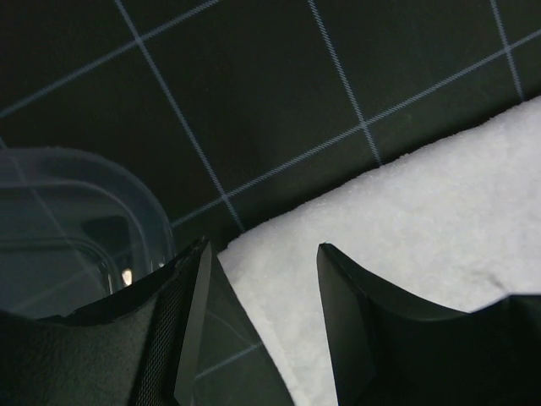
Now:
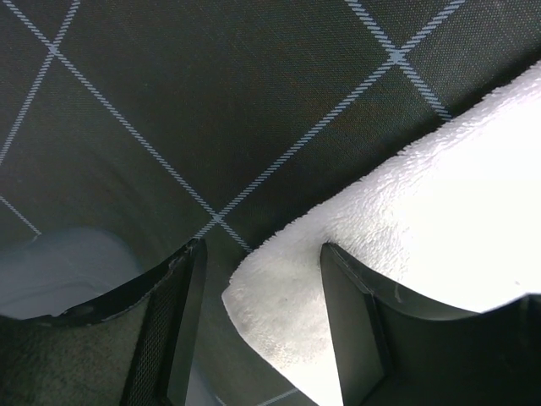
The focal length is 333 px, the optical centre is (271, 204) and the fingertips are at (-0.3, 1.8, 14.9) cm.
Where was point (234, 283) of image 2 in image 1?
[232, 250]
